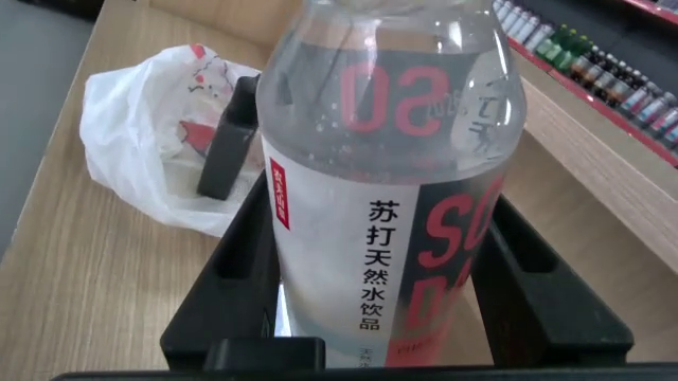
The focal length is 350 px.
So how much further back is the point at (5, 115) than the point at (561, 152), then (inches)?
About 35.9 inches.
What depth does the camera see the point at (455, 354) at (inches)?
About 15.6 inches.
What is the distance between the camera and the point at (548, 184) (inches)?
About 11.9 inches.
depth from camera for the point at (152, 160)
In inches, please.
About 11.1 inches.
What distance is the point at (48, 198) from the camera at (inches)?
About 11.6 inches.
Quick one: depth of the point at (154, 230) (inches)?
About 12.7 inches.
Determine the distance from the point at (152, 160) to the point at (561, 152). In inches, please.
About 12.1 inches.
